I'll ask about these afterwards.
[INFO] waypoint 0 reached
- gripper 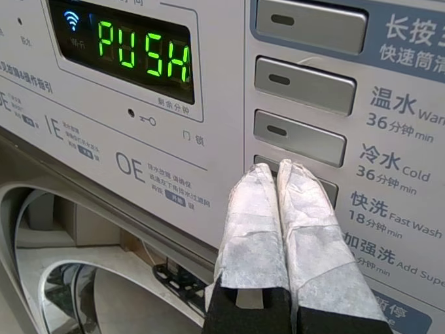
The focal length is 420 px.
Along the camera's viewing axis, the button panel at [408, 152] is 10.2 centimetres out.
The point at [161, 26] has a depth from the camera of 13.4 centimetres.
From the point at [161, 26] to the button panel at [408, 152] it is 8.2 centimetres.
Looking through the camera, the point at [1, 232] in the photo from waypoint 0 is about 43.9 centimetres away.
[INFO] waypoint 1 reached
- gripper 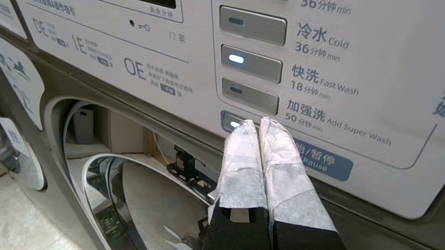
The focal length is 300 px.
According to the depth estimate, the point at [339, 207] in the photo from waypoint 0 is 12.3 centimetres from the camera.
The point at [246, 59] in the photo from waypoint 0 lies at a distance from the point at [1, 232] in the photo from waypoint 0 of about 40.6 centimetres.
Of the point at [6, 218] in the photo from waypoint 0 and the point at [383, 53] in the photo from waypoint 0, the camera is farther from the point at [6, 218] in the photo from waypoint 0.
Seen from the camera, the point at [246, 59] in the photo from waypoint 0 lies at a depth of 11.9 centimetres.
